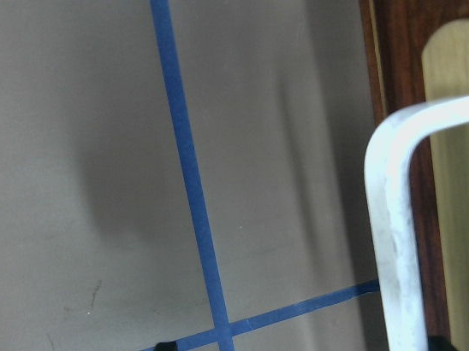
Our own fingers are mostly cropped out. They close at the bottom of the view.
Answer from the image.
how far sideways is the white handle from the tool tip
[inches]
right 1 inch
I'd like to know the vertical offset, gripper frame, from my fingers' line to the white handle. [inches]
up 3 inches
Need depth of the white handle from the camera. [inches]
5 inches
